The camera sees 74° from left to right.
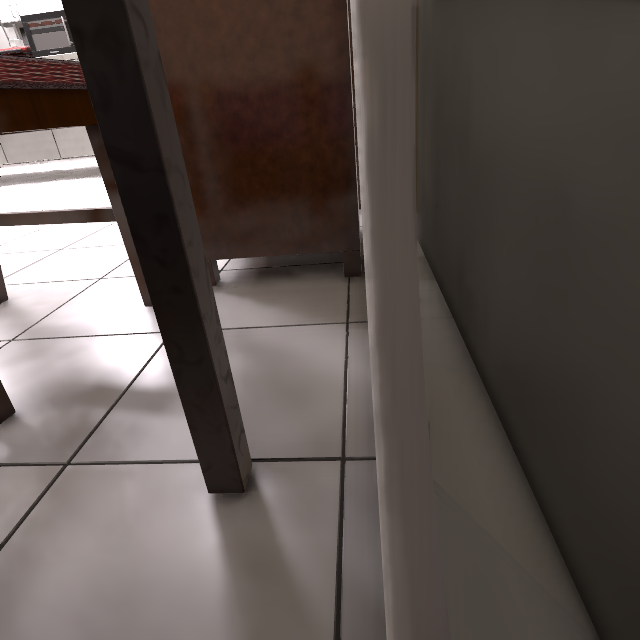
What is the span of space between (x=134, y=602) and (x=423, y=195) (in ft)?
3.074

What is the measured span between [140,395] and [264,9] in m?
0.688

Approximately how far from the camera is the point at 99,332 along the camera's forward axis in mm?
831

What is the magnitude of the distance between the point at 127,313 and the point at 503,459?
768 millimetres

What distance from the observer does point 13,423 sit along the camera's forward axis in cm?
59.2

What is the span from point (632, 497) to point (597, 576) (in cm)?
8.7

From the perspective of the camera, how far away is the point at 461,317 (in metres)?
0.679

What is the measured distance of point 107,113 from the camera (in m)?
0.286

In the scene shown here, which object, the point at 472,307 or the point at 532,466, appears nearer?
the point at 532,466

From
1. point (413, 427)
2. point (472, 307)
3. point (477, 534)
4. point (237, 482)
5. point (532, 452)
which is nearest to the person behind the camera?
point (413, 427)

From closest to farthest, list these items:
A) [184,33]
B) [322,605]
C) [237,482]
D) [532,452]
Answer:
[322,605]
[532,452]
[237,482]
[184,33]

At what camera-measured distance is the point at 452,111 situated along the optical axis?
2.183ft

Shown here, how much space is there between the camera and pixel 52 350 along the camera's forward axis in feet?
2.563

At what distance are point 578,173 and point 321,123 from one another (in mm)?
626

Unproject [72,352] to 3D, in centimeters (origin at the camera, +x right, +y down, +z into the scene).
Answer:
(-44.4, 5.8, 76.6)

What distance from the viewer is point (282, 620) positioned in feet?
1.082

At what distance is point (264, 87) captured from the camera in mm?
805

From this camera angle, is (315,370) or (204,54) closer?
(315,370)

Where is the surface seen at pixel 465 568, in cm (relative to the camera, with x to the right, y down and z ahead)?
(12.0, 20.5, 35.2)

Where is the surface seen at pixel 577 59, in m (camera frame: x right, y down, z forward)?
(0.173, -0.176, 0.288)

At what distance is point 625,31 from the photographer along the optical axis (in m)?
0.236

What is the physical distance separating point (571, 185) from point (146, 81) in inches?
11.82

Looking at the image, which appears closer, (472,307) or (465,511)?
(465,511)
